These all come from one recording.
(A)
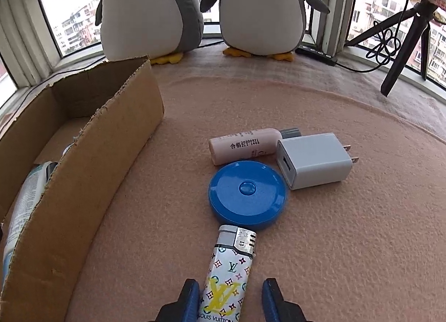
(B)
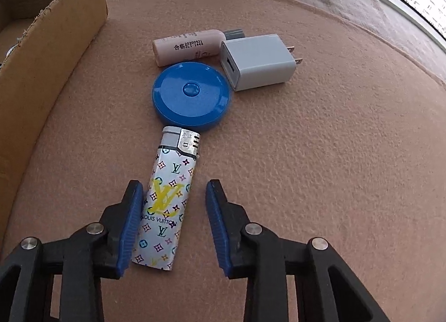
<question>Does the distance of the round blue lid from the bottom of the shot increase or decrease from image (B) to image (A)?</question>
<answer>Decrease.</answer>
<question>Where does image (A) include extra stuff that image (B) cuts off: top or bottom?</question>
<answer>Top.</answer>
